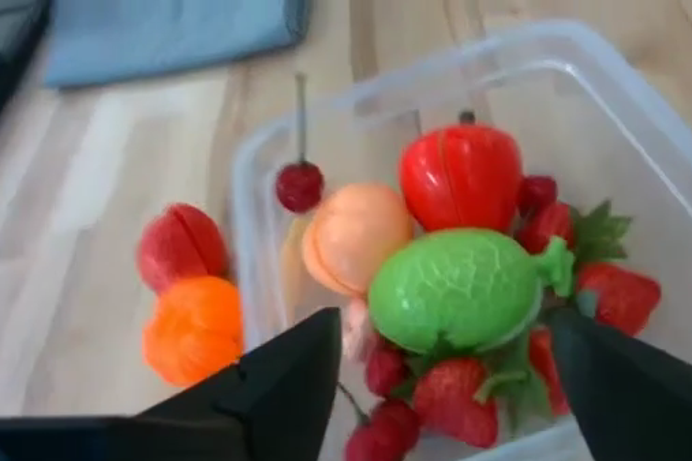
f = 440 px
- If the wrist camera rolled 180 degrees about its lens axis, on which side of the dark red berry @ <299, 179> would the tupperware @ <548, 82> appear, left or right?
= left
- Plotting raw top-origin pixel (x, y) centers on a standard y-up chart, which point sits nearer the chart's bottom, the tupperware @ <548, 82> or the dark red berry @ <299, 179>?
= the tupperware
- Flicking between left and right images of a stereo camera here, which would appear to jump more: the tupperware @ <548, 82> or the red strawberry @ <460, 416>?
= the red strawberry
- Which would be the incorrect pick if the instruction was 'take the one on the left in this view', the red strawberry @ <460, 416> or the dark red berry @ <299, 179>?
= the red strawberry
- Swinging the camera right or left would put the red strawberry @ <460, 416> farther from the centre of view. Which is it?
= left
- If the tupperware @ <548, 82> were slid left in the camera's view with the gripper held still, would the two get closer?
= yes
